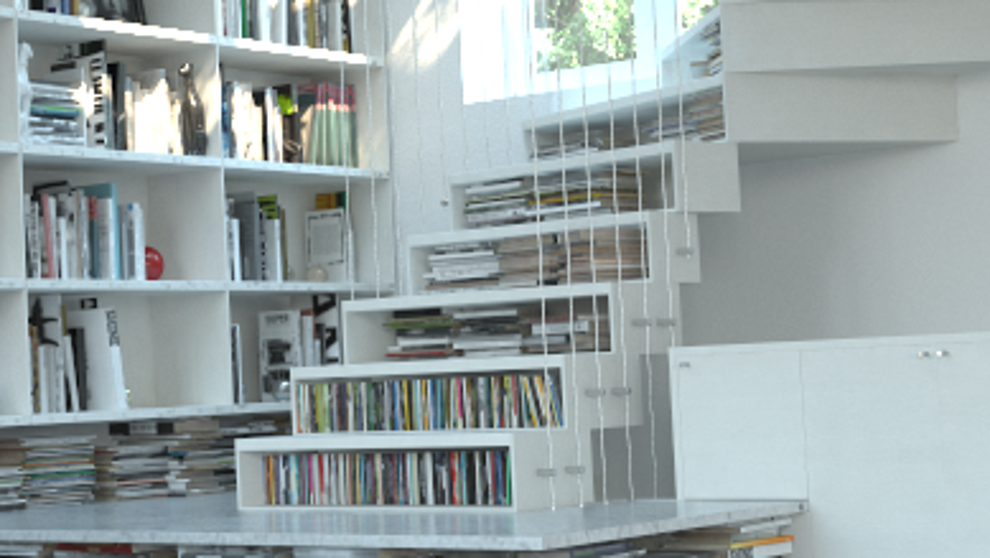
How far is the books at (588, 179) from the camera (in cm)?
614.1
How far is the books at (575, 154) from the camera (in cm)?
669.3
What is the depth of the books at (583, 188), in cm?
614.6
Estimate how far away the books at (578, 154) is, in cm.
669.1
